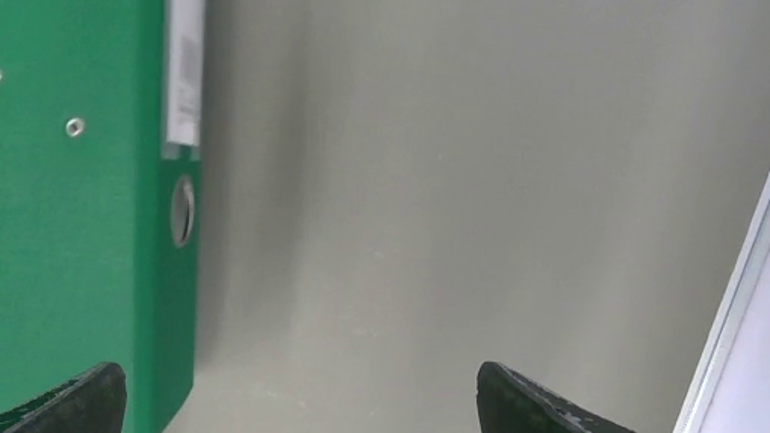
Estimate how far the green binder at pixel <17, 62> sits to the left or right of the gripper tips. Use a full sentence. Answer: Laterally, the green binder at pixel <17, 62> lies away from the gripper tips by 97 millimeters to the left.
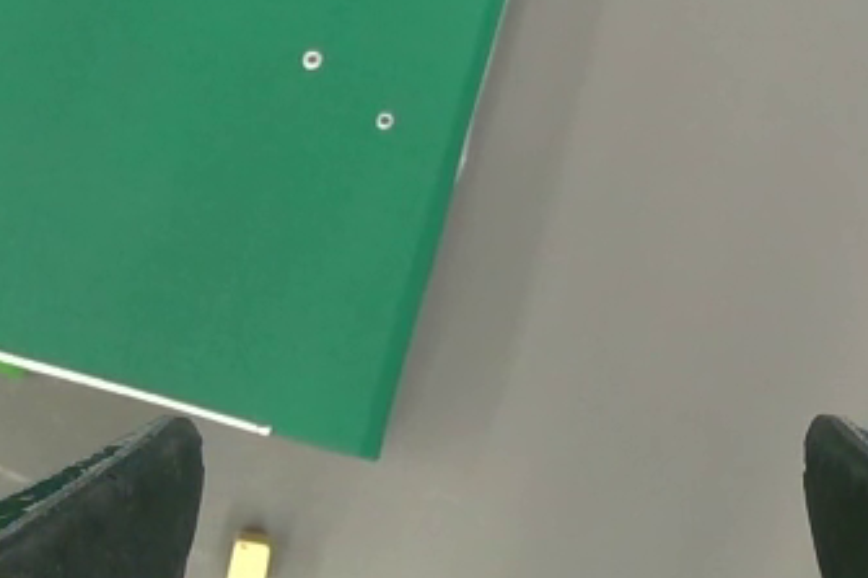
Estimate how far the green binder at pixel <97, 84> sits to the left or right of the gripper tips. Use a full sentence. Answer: Laterally, the green binder at pixel <97, 84> lies away from the gripper tips by 146 millimeters to the left.
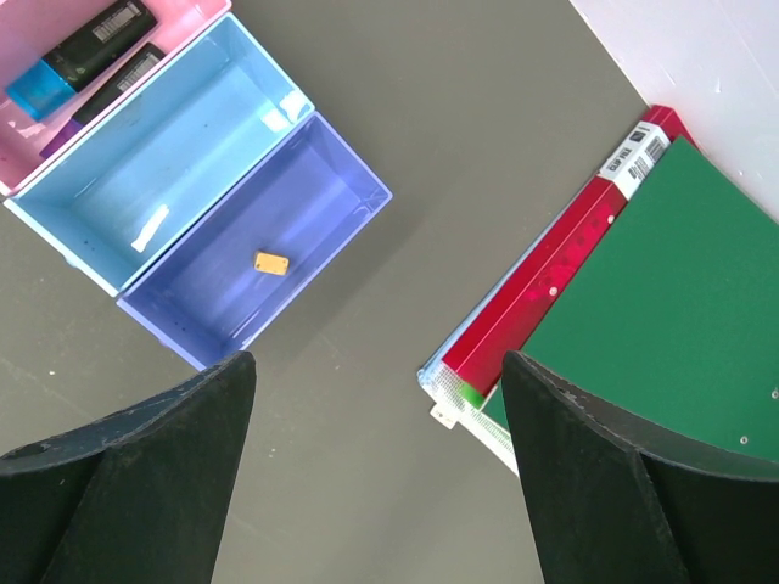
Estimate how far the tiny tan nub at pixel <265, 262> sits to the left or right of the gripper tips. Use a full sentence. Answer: Laterally, the tiny tan nub at pixel <265, 262> lies away from the gripper tips by 82 millimeters to the left.
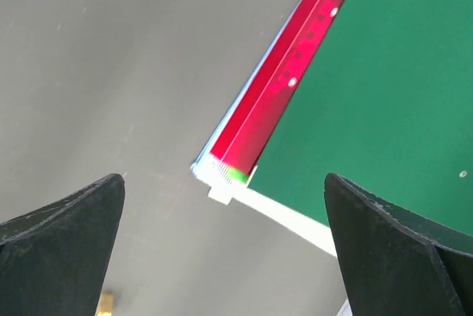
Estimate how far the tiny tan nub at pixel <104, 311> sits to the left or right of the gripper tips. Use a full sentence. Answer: Laterally, the tiny tan nub at pixel <104, 311> lies away from the gripper tips by 127 millimeters to the left.
